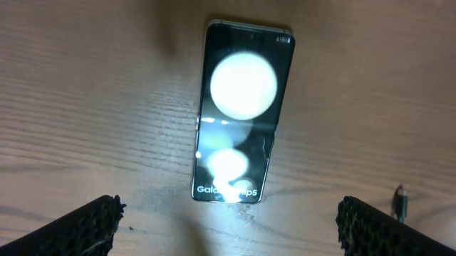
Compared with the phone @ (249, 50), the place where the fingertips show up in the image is lower.
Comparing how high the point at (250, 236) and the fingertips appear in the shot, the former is lower.
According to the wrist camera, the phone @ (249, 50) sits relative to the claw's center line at 4.7 cm up.
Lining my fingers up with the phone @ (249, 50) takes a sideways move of 1.6 cm to the right.
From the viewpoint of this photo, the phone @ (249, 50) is 18.2 cm away.
